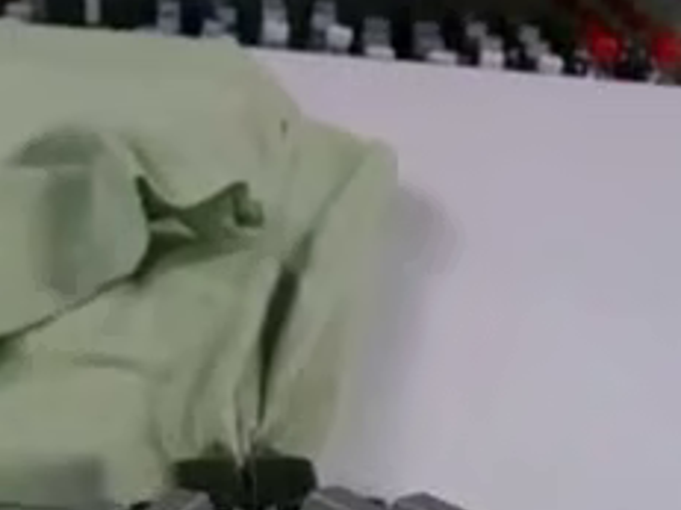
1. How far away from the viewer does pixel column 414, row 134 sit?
45.0cm
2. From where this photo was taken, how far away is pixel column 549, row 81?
53.5cm
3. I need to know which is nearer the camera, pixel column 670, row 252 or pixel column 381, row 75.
pixel column 670, row 252
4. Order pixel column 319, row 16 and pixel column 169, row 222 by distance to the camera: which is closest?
pixel column 169, row 222
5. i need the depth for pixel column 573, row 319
32.9cm
